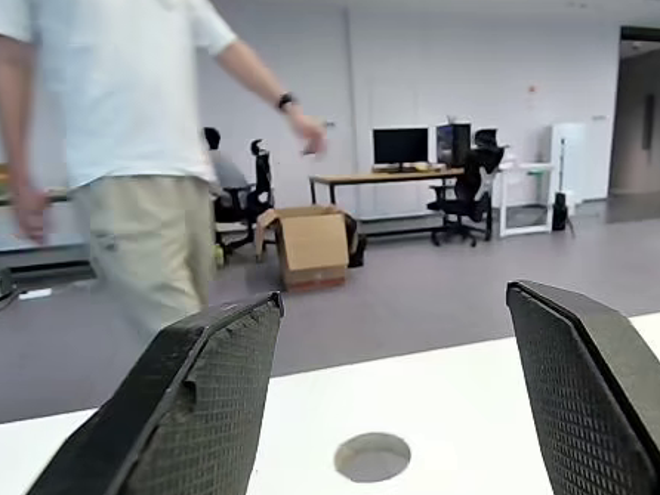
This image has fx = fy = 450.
depth margin the surface at (354, 442) over the surface at (196, 370) - 29.5 cm
depth at the surface at (582, 423) - 6.1 cm
closer one (the surface at (586, 412), the surface at (102, 62)) - the surface at (586, 412)
further back: the surface at (616, 442) or the surface at (181, 185) - the surface at (181, 185)
the surface at (102, 62) ↔ the surface at (181, 185) distance - 28.5 cm
